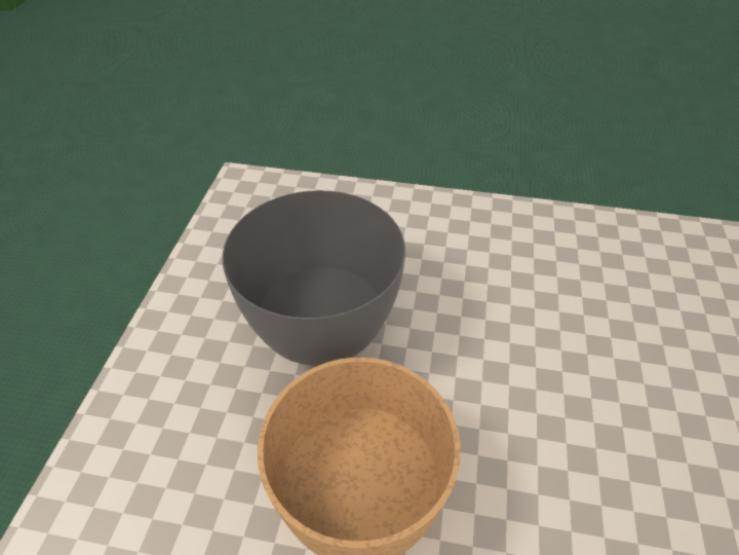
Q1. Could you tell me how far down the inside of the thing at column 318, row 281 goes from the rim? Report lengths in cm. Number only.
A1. 8.5

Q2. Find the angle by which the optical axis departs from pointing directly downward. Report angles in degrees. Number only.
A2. 43

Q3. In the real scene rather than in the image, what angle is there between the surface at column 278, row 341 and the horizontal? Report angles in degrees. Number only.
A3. 78

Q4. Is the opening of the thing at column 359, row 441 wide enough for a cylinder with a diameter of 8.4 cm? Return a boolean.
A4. true

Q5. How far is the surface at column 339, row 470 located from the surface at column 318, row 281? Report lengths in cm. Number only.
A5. 19.8

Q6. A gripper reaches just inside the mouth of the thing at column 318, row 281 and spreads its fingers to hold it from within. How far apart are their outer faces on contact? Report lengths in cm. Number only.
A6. 15.1

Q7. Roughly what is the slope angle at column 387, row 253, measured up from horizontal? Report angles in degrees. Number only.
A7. 80

